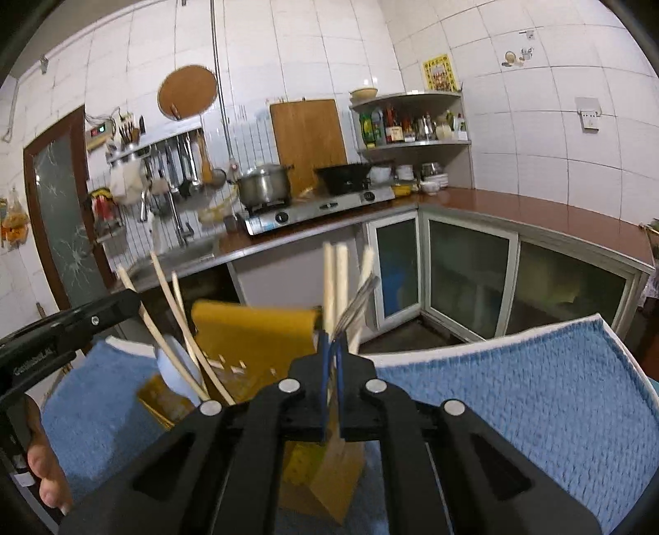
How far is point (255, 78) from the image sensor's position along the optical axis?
115.1cm

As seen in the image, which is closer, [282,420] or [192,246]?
[282,420]

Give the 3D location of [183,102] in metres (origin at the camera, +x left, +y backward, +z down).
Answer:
(0.825, -1.017, -0.949)

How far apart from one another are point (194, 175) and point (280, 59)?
0.92 meters

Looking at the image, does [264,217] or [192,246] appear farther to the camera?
[192,246]

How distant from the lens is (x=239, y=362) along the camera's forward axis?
176mm

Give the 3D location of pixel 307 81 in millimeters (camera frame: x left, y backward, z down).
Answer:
(142, -1279, -1201)

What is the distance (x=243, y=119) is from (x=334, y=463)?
1.56 metres

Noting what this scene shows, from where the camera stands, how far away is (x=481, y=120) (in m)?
1.12

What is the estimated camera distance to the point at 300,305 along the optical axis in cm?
113.8

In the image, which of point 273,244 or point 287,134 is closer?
point 273,244

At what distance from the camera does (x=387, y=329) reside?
1338 mm

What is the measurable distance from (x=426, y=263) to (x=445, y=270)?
114mm

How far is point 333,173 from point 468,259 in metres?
0.75

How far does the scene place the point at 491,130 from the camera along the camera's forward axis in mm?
1093

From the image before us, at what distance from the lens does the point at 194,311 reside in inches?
6.85

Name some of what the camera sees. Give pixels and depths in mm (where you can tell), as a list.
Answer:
- fork [354, 309]
- white spoon [172, 373]: 162 mm
- towel [514, 395]: 203 mm

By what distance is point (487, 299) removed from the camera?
3.142 ft
